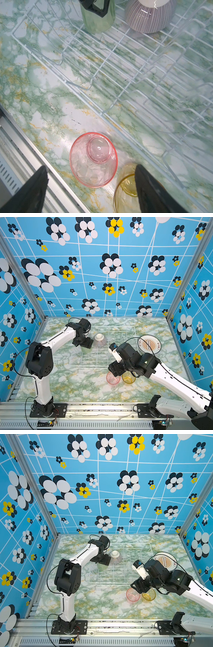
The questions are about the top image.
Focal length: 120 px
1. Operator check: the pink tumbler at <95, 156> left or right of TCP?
Right
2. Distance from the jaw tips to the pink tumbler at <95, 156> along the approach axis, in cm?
About 14.1 cm
